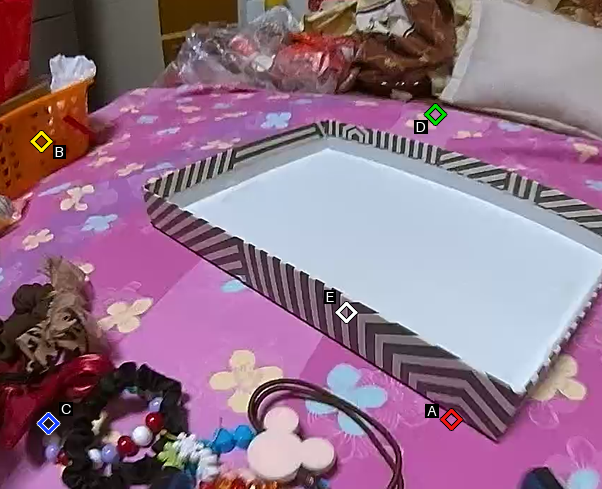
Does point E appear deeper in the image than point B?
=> Nope
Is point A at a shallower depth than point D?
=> Yep
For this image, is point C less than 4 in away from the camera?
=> Nope
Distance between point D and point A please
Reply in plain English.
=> The estimated distance from point A to point D is 21.6 in.
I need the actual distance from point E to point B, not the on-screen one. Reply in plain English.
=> The straight-line distance between point E and point B is 21.9 in.
